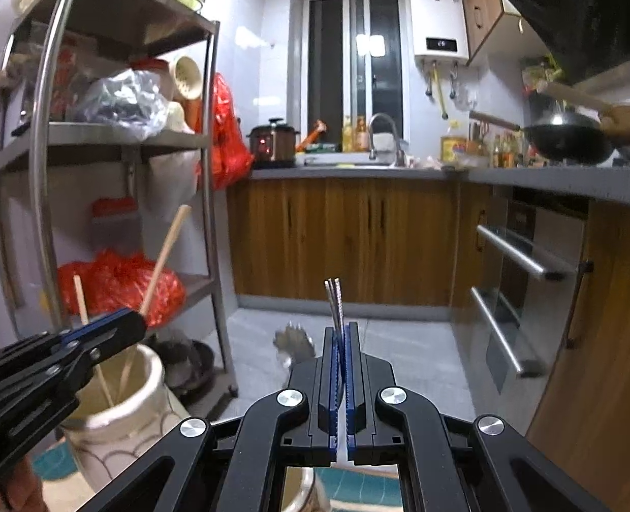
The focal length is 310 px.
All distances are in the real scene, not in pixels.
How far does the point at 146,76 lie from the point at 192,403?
0.897 meters

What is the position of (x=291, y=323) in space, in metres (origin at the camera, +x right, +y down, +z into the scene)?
(-0.127, 0.353, 1.622)

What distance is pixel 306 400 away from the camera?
79 millimetres

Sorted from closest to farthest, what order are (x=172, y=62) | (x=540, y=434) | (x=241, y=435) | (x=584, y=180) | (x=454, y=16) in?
(x=241, y=435)
(x=584, y=180)
(x=540, y=434)
(x=172, y=62)
(x=454, y=16)

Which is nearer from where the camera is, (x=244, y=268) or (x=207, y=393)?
(x=207, y=393)

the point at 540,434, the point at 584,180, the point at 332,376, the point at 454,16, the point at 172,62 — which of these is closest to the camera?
the point at 332,376

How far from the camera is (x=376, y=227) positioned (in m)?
1.495

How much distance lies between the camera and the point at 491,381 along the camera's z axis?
29.64 inches

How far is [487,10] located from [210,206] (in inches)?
61.18

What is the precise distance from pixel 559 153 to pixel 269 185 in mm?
1313

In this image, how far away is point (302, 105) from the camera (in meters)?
2.102

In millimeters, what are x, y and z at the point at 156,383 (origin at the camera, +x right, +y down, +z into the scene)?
(-86, 67, 142)

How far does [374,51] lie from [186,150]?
1.735 m

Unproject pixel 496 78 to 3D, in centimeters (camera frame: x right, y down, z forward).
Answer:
(103.5, -105.0, 138.9)

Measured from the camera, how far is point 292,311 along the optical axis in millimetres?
1736

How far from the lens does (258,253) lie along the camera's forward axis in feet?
5.557

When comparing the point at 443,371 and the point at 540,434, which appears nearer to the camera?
the point at 540,434

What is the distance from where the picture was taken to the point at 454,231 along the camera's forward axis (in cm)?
140.0

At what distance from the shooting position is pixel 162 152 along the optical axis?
85.2 cm

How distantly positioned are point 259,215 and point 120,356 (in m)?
1.510

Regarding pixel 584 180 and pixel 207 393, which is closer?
pixel 584 180

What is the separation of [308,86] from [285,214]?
112.9 centimetres

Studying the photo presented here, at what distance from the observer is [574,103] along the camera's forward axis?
0.386m
